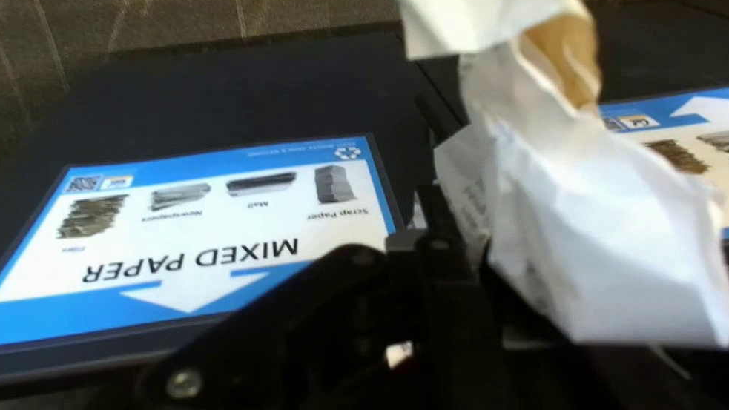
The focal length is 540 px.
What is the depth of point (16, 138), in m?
0.95
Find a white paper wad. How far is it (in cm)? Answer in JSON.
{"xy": [601, 270], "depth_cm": 7.9}
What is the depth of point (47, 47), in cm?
88.7
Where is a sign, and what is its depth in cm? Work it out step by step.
Pixel: (165, 238)
Edges: (4, 263), (393, 206)
Apparent span = √((393 − 4)² + (263 − 206)²) = 393 px
Physical span ≈ 28.3 cm
Depth = focal length × physical span / apparent span = 540 × 28.3 / 393 = 38.9 cm
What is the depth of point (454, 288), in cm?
10.2
